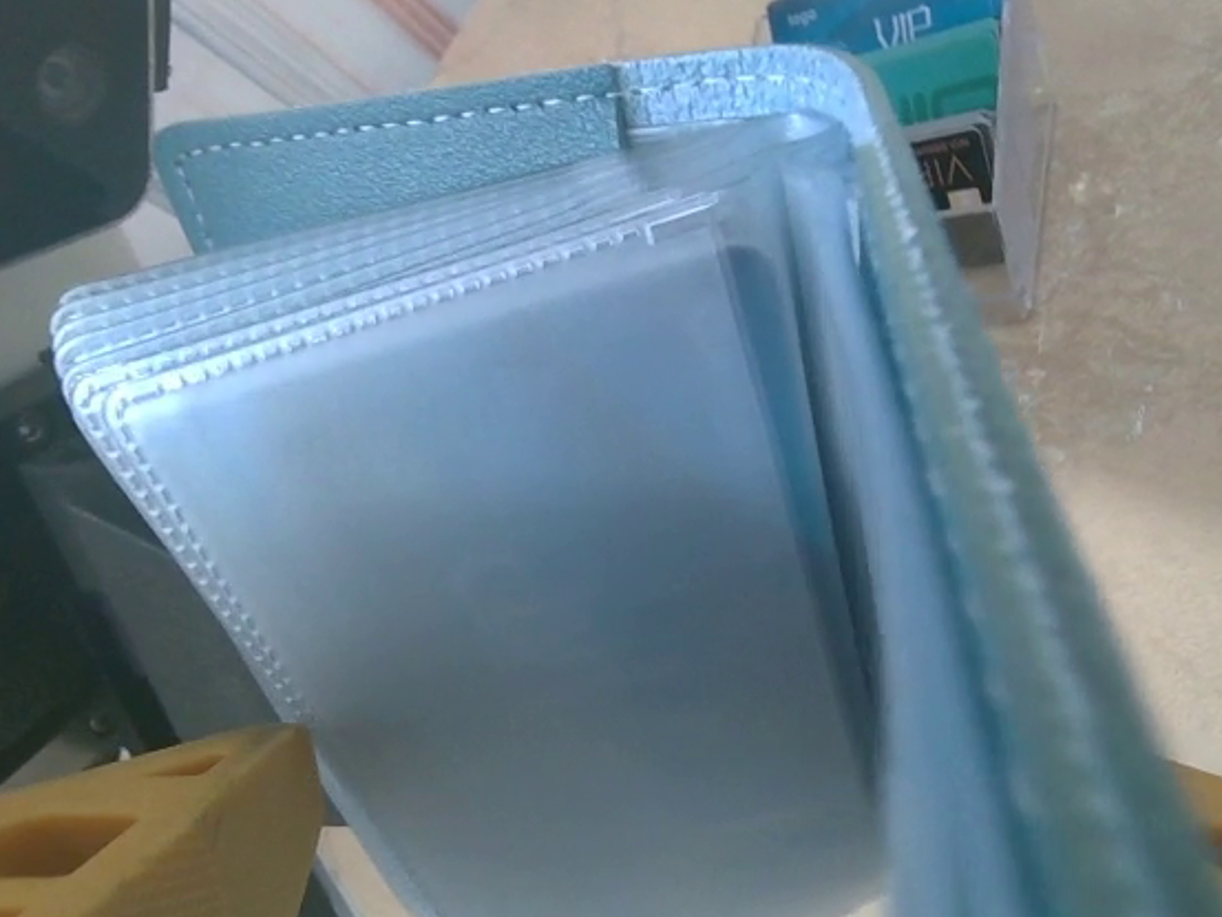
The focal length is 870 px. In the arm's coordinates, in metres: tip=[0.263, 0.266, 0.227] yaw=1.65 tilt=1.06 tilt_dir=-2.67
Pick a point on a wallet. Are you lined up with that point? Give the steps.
Wallet: pixel (595, 489)
Where the gripper would land, going straight down: (682, 772)
Offset right in the picture ≈ 0.009 m, ignoring height (the point only appears left of the landing spot because of the viewpoint)
Offset up in the picture ≈ 0.021 m
Picture right, in the arm's axes = (cos(yaw), sin(yaw)) = (cos(1.65), sin(1.65)) = (-0.079, 0.997)
Picture up, in the arm's axes = (-sin(yaw), cos(yaw)) = (-0.997, -0.079)
Move = offset right × picture right + offset up × picture up = 0.009 × (-0.079, 0.997) + 0.021 × (-0.997, -0.079) = (-0.022, 0.007) m
Target = tip + move = (0.263, 0.266) + (-0.022, 0.007) = (0.241, 0.273) m
Length of the move = √((-0.022)² + 0.007²) = 0.023 m
Lined up (within 0.02 m)? 0.023 ≥ 0.02, so no
